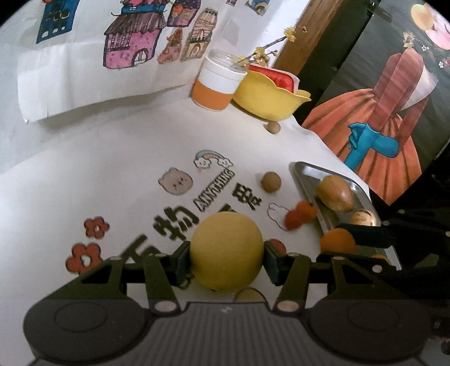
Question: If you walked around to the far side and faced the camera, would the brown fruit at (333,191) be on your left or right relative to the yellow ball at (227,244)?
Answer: left

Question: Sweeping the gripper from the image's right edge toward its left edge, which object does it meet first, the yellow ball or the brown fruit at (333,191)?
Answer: the brown fruit

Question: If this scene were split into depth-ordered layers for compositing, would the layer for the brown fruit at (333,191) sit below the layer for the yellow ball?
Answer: yes

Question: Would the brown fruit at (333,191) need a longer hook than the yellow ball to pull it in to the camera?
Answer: yes

